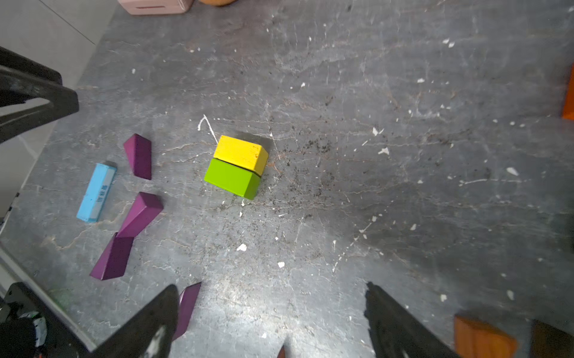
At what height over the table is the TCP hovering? 5.4in
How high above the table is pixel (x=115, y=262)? 0.7in
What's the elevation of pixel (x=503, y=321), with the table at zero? 0.0in
